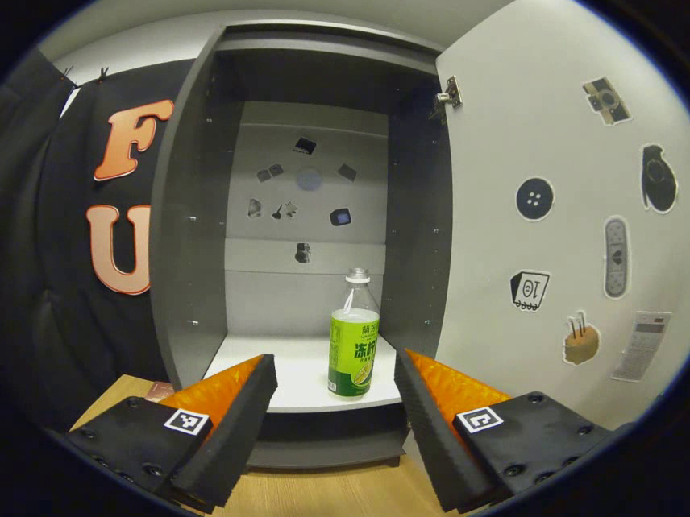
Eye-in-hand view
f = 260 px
1. Of the door sticker and the bottle, which lies nearer to the camera?
The door sticker
2. Ignore everything else; how wide is the bottle?
Approximately 0.058 m
3. What depth would a depth sensor at the camera report for the white cabinet shelf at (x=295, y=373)?
Approximately 0.358 m
